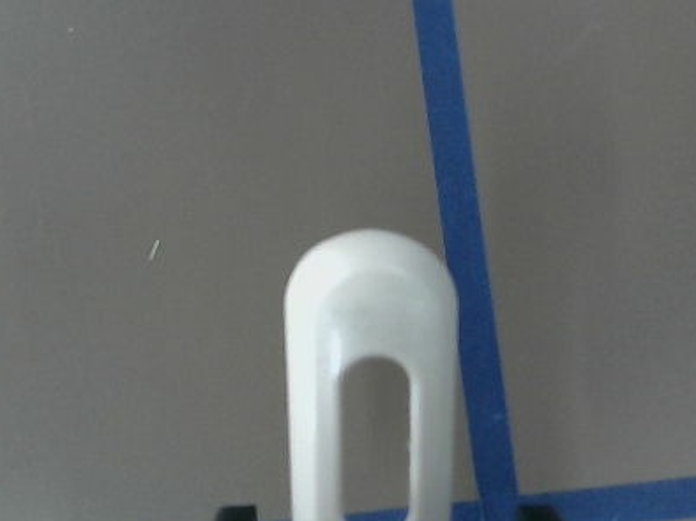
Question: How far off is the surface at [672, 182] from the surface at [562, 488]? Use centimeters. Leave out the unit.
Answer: 7.9

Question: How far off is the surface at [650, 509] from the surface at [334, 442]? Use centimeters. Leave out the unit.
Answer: 7.8

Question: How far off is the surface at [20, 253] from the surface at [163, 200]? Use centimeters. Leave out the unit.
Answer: 3.8

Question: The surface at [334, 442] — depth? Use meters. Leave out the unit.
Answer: 0.196

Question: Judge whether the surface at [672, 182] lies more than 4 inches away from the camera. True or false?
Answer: True

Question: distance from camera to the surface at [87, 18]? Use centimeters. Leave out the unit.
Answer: 20.5

